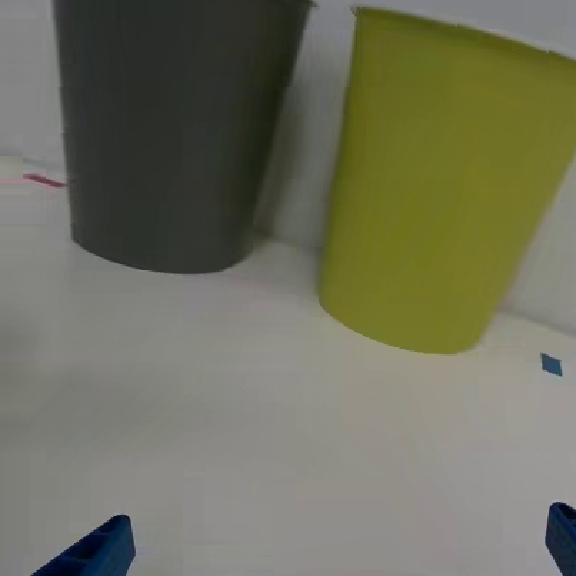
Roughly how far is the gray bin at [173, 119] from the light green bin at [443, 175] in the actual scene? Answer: 20.2 centimeters
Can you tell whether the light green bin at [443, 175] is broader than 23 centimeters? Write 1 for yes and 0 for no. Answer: 0
